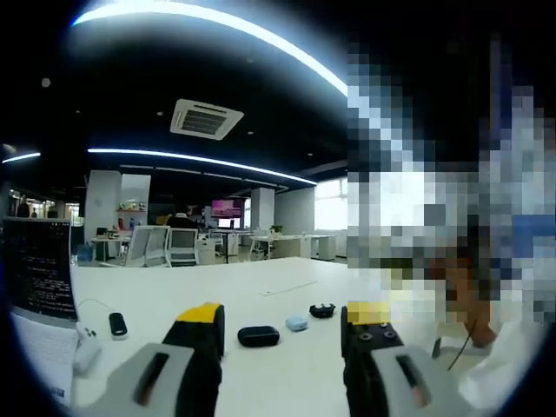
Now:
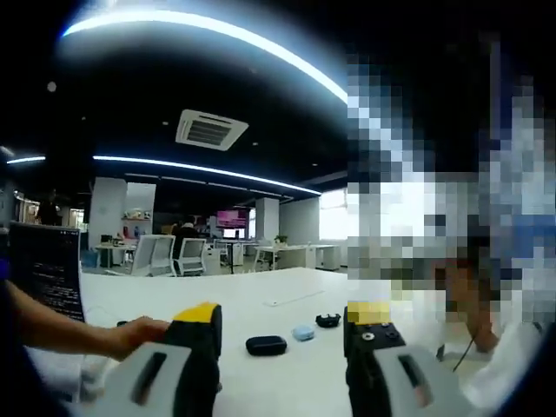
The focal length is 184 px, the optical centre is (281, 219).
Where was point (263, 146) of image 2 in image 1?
[259, 135]
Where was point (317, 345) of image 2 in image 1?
[311, 336]
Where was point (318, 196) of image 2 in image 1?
[313, 186]
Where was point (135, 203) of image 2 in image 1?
[130, 195]
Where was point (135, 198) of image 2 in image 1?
[129, 190]
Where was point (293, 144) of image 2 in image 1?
[288, 134]
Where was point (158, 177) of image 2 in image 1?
[153, 168]
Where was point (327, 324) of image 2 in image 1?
[321, 314]
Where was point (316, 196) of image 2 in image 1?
[312, 186]
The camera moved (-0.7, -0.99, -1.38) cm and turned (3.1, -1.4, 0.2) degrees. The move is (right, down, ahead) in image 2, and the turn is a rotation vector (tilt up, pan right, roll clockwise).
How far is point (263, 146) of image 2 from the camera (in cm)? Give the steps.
In image 1: (259, 135)
Lens distortion: too large to triangulate
Depth by eye ≈ 315.3 cm
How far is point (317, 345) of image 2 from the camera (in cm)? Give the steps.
In image 1: (311, 336)
Lens distortion: too large to triangulate
Depth by eye ≈ 36.7 cm
